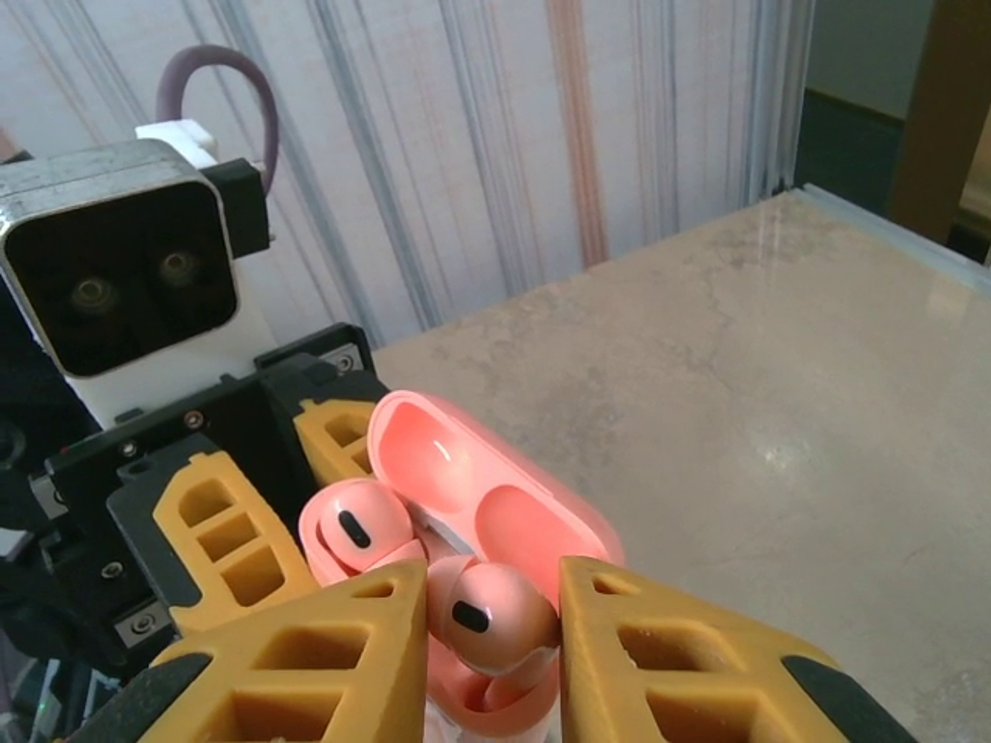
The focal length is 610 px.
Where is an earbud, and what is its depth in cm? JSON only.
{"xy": [486, 612], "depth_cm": 8.4}
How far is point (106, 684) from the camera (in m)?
0.426
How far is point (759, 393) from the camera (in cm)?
51.2
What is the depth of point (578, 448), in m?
0.511
